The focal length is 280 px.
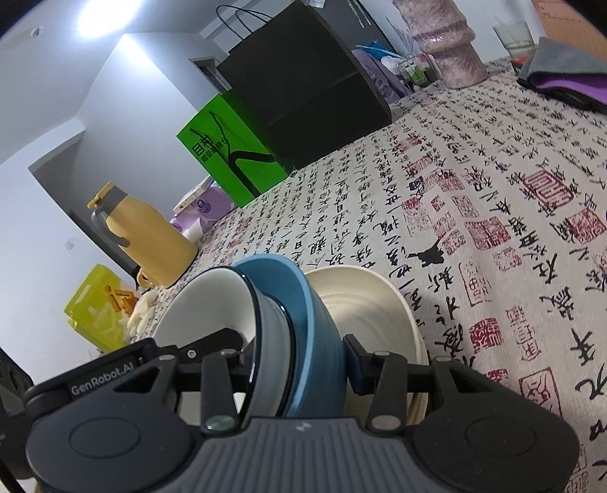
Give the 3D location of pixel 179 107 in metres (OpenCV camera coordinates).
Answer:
(-1.370, -1.820, 2.472)

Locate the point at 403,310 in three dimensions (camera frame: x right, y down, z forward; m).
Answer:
(0.059, 0.022, 0.160)

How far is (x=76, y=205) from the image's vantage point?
3.318m

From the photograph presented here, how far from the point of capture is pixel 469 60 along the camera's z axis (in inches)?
15.34

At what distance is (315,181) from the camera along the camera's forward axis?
54.2 cm

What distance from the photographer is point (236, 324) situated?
0.161 metres

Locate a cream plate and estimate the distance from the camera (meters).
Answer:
(364, 303), 0.203 meters

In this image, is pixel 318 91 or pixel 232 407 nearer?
pixel 232 407

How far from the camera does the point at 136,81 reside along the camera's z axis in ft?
7.226

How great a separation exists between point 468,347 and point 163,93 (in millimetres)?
3410

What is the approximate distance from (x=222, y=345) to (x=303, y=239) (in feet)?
0.908

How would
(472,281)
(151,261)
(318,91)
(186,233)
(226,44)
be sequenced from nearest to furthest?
(472,281)
(318,91)
(151,261)
(186,233)
(226,44)

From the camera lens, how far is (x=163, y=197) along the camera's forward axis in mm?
3253

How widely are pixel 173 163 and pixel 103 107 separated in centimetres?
133.3

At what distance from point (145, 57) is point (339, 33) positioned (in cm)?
211.5

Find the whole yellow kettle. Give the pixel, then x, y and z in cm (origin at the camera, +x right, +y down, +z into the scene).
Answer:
[148, 247], at (-39.6, -6.7, 63.6)

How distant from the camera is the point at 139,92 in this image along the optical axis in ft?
7.560

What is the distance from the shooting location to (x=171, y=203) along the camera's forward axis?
10.870 ft

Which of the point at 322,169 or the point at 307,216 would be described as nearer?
the point at 307,216
